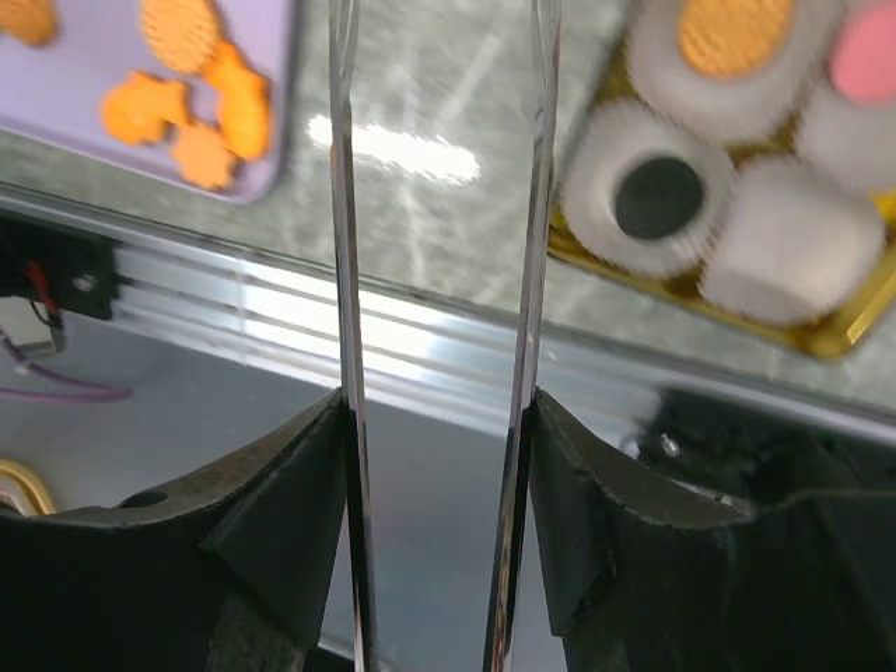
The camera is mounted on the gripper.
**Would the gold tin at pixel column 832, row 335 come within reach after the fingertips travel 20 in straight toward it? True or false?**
True.

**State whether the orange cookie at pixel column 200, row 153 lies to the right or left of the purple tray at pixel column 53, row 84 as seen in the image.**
Right.

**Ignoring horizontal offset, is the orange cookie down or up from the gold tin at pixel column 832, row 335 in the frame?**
Up.

